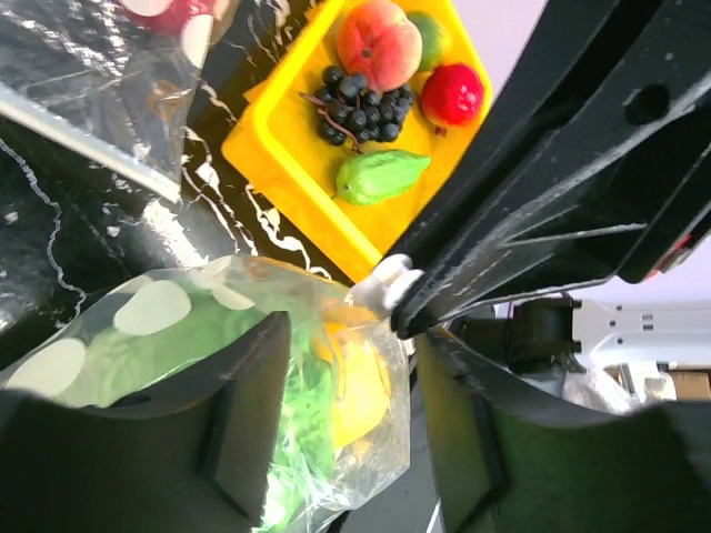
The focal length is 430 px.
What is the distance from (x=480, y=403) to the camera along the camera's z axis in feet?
0.251

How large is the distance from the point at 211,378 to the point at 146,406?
20mm

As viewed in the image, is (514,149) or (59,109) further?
(59,109)

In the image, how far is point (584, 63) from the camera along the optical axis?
0.108 meters

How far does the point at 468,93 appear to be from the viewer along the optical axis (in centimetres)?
50.4

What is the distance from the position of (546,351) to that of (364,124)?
0.298 metres

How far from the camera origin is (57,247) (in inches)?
9.20

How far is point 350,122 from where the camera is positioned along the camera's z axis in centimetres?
38.6

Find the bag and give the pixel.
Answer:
[333,389]

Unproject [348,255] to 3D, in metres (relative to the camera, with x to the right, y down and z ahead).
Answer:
(-0.007, -0.012, 0.364)

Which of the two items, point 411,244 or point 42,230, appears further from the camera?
point 42,230

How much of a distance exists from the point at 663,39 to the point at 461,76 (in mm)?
448

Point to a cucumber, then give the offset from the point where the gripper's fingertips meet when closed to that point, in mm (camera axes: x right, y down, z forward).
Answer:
(381, 176), offset (24, -105, 243)

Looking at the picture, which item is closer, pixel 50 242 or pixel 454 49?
pixel 50 242

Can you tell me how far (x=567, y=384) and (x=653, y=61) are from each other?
34.73 inches

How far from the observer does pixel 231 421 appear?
0.266ft

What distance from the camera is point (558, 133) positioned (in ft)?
0.346

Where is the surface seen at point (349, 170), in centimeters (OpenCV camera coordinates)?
(-0.7, -8.9, 38.3)

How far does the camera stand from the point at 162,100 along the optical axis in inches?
9.91
